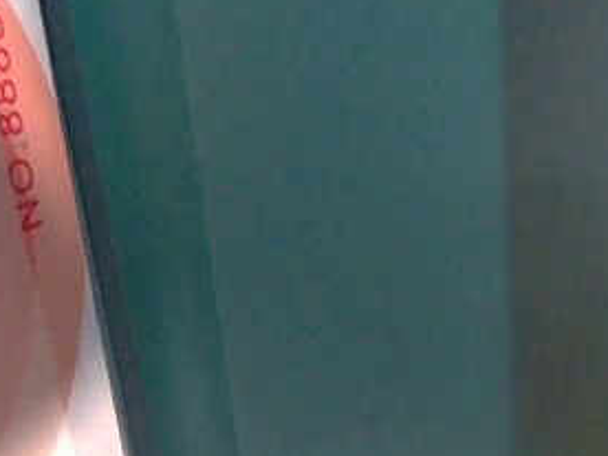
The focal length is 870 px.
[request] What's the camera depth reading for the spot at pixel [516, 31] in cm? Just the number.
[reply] 7.2
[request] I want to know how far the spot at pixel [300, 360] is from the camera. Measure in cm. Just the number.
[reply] 8.1
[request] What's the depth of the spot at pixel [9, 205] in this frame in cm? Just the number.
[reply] 6.9
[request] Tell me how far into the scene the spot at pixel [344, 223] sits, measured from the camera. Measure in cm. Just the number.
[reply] 7.7
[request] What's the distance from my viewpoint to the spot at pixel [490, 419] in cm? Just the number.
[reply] 8.0
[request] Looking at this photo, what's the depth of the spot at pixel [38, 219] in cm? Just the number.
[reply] 7.2
